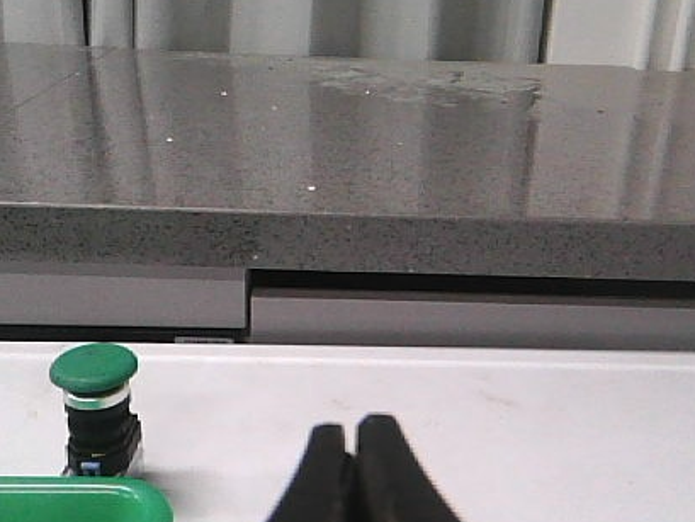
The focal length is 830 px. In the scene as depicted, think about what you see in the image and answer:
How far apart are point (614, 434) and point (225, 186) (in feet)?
0.96

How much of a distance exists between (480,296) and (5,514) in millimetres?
322

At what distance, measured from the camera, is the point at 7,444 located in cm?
45.6

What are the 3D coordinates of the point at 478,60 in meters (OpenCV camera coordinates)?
(0.177, -0.271, 1.130)

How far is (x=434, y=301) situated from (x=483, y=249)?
0.179 ft

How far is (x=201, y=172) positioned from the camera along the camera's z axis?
59.4cm

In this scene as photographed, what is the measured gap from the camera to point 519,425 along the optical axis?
49.3 cm

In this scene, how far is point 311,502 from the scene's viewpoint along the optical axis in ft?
0.29

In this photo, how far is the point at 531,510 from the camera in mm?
425

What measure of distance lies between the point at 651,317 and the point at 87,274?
38.2 centimetres

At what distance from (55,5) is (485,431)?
836mm

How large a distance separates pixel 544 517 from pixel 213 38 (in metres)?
0.87

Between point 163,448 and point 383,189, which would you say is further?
point 383,189

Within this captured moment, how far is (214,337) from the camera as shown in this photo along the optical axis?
57.7 cm

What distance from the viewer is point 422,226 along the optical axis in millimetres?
530

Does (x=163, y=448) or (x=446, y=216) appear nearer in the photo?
(x=163, y=448)

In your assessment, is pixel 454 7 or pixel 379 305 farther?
pixel 454 7

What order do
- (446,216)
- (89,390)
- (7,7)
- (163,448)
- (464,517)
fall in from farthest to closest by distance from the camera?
1. (7,7)
2. (446,216)
3. (163,448)
4. (464,517)
5. (89,390)

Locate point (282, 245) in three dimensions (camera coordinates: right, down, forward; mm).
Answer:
(-41, -10, 532)

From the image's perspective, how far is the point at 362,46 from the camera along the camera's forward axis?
114.9 cm

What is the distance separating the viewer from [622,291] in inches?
22.57

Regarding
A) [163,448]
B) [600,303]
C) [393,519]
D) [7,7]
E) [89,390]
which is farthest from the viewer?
[7,7]

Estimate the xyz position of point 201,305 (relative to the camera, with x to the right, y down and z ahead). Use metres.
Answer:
(-0.099, 0.030, 0.566)
